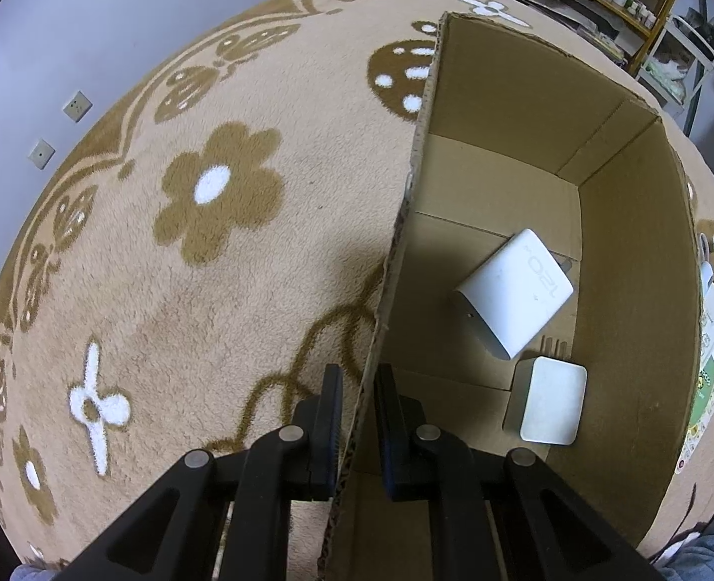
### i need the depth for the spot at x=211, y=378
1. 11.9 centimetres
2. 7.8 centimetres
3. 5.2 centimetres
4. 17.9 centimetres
4. 17.9 centimetres

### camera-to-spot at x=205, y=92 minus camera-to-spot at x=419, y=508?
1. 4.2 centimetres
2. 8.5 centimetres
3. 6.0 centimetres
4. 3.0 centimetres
2. 8.5 centimetres

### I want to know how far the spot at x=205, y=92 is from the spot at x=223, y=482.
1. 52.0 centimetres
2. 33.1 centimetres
2. 33.1 centimetres

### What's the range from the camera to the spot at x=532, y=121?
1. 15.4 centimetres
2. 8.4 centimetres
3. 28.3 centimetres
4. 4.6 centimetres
1. 15.4 centimetres

